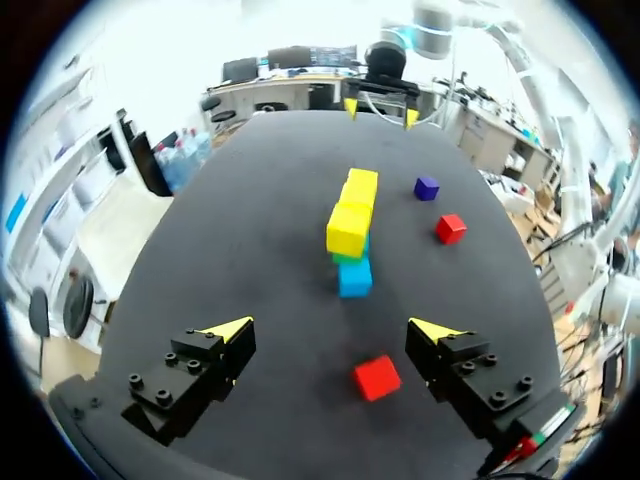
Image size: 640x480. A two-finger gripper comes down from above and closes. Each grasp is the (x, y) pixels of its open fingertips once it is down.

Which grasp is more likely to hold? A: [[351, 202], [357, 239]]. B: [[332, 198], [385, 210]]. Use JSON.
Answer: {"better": "B", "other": "too_narrow"}

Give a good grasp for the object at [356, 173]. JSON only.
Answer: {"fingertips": [[328, 213], [379, 225]]}

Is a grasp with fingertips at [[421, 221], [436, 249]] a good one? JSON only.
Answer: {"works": false, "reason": "misses"}

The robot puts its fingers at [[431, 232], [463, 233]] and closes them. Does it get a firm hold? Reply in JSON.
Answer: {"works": true}

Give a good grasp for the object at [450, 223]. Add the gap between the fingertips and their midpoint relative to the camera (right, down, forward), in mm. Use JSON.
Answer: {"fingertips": [[433, 221], [453, 247]], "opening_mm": 51, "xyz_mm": [163, -15, 272]}

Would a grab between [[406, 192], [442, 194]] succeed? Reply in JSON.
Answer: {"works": true}

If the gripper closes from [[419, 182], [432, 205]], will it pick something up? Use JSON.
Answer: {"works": true}

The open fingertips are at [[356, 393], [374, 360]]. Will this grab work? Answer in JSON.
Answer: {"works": false, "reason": "finger_hits_object"}

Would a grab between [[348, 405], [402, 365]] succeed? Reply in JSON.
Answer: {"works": true}

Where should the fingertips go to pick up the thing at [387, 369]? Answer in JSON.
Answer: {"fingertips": [[345, 391], [397, 366]]}

